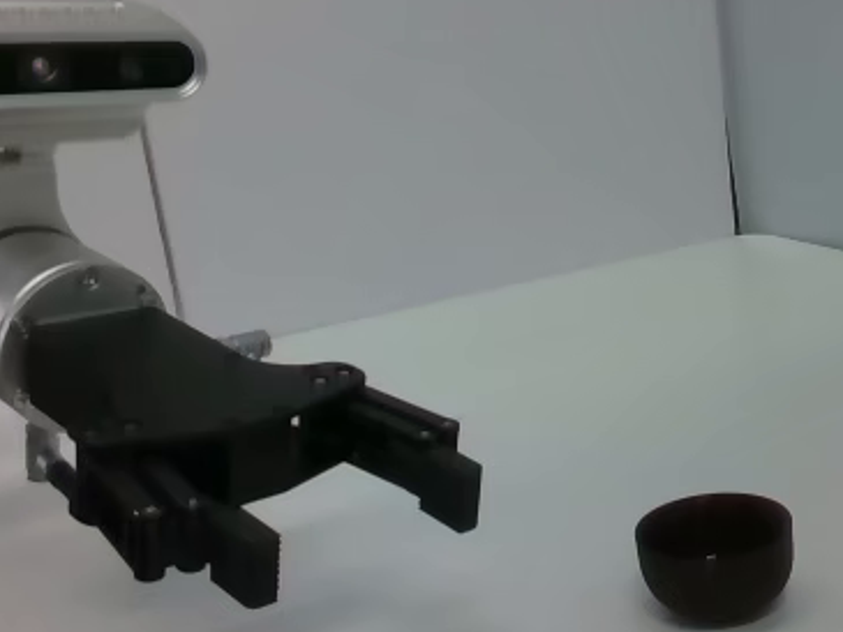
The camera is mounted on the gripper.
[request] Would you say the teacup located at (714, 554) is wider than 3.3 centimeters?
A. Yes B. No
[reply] A
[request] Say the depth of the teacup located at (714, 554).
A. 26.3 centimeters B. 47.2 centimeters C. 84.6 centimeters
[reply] B
